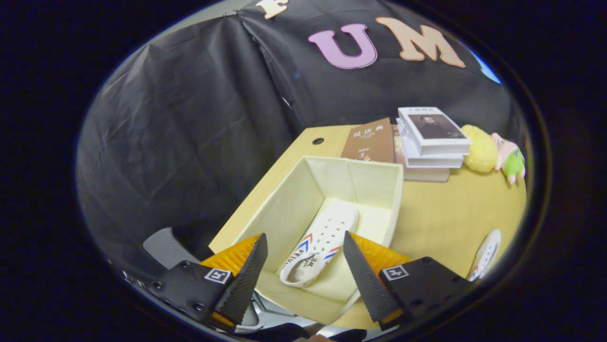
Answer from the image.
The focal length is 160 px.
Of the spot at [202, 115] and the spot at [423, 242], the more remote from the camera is the spot at [202, 115].
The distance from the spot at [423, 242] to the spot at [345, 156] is 0.367 metres.
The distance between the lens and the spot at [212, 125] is 0.582 metres.
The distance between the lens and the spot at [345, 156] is 0.486 metres.
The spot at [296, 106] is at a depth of 0.876 metres.
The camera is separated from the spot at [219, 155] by 0.647 metres.
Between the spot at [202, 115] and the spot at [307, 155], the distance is 0.528 metres.
